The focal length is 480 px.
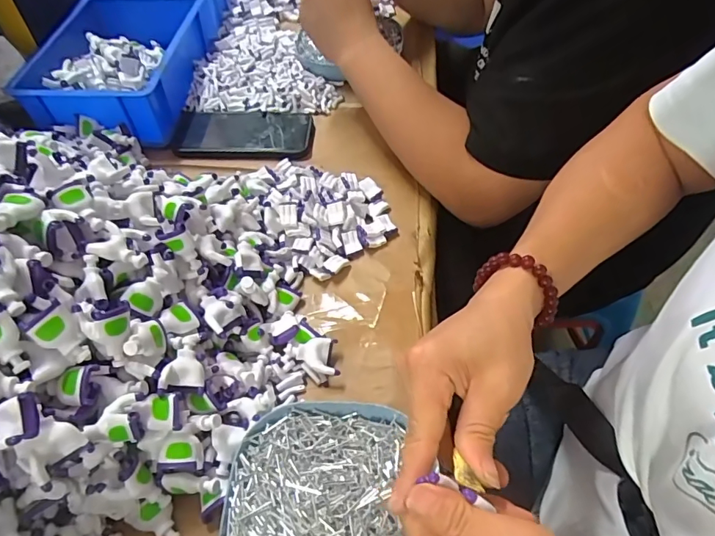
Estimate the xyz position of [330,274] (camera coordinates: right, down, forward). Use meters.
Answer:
(-0.027, 0.008, 0.461)

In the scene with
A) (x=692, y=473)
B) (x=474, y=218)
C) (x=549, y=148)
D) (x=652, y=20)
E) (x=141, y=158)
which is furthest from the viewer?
(x=141, y=158)

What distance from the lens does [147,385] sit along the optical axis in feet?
1.048

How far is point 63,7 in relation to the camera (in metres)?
0.699

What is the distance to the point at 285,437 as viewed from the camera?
33.4cm

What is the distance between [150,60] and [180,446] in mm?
607

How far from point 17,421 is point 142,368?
0.076 metres

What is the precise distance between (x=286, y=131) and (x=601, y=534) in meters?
0.522

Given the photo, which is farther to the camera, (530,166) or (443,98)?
(443,98)

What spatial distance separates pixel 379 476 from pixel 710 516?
0.180m

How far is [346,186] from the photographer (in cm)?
53.3

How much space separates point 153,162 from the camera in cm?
58.6

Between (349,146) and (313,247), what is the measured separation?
16.9 centimetres

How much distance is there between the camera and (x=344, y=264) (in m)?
0.472

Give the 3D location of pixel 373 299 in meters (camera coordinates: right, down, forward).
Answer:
(0.014, 0.031, 0.447)

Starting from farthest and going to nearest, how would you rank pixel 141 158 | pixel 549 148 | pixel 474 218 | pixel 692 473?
pixel 141 158 → pixel 474 218 → pixel 549 148 → pixel 692 473

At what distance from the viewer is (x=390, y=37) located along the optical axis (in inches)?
27.76

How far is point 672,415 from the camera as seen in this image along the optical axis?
0.226 metres

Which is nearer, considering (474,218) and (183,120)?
(474,218)

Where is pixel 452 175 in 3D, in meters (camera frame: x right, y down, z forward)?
(0.093, -0.090, 0.484)

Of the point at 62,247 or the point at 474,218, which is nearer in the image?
the point at 62,247

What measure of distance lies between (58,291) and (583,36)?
433mm

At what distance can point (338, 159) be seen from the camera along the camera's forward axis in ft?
1.875
